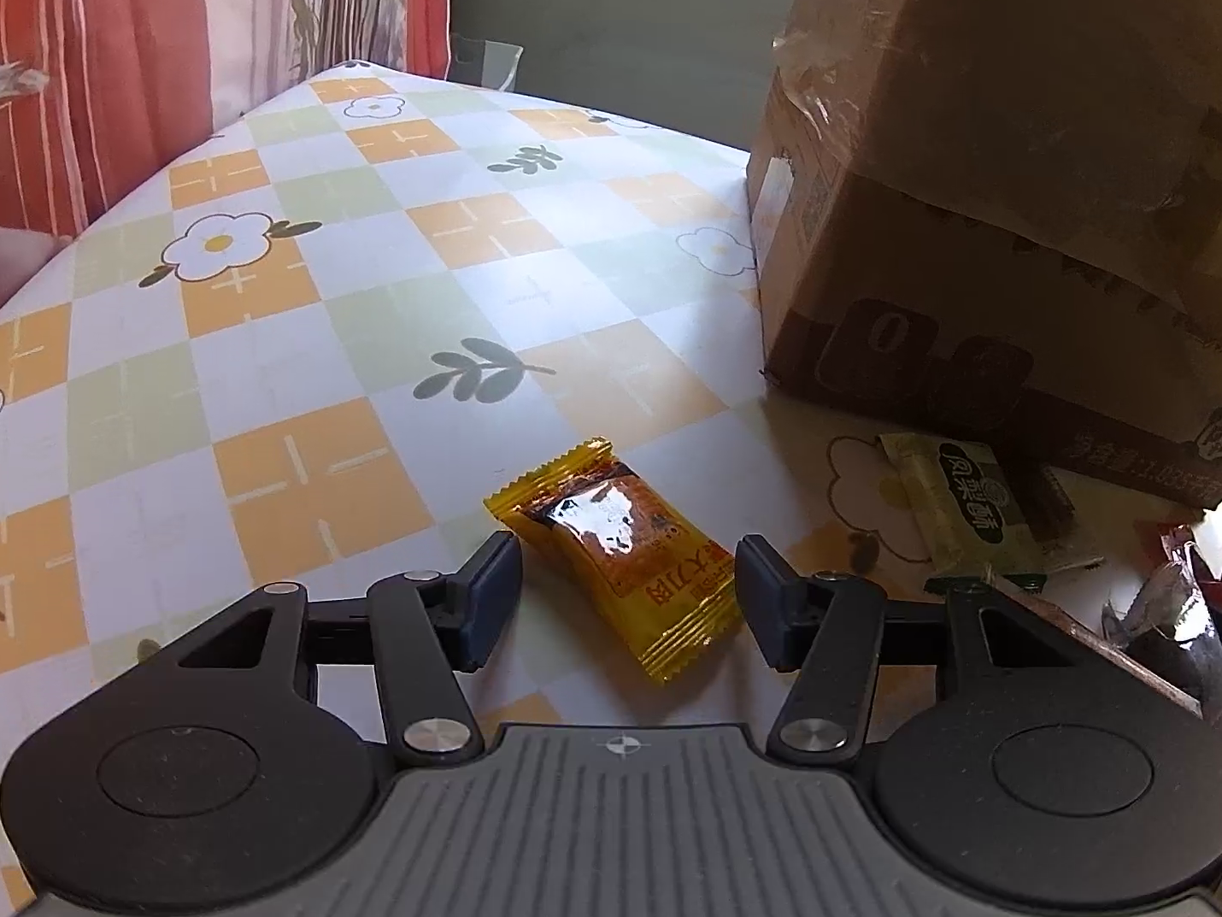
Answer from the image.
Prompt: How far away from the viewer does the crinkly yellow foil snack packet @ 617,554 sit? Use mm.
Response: 149

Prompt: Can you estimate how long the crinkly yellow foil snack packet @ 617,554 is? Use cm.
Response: 6.3

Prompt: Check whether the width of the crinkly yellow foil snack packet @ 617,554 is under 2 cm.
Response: no

